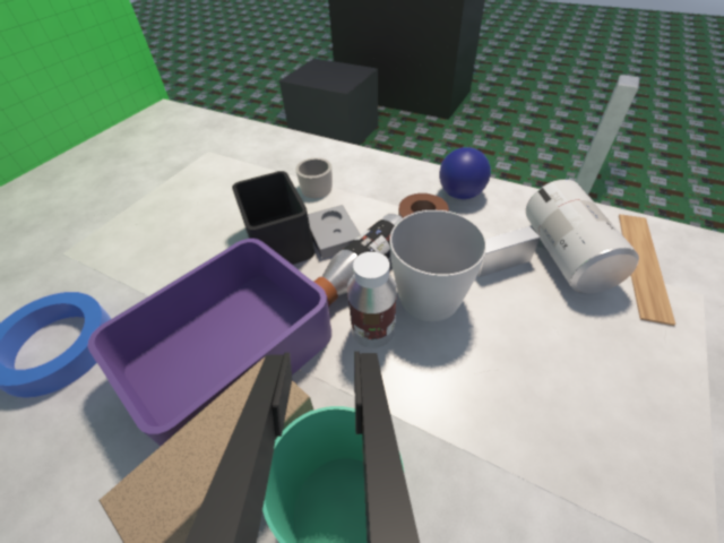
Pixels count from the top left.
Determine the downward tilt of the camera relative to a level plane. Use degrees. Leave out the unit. 47
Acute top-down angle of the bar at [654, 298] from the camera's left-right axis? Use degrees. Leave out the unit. 73
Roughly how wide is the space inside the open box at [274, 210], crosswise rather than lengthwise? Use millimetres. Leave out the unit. 59
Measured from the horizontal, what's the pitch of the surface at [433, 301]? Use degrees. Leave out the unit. 81
